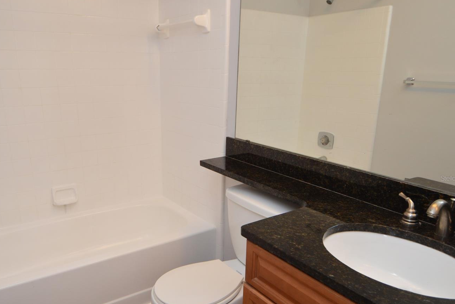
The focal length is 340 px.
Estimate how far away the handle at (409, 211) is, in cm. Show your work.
Opposite edges: (402, 192), (405, 224)
Real size ≈ 10.9 cm
Size in the image = √((405 - 402)² + (224 - 192)²) = 32 px
Depth = focal length · real size / size in the image = 340 · 10.9 / 32 = 115.8 cm
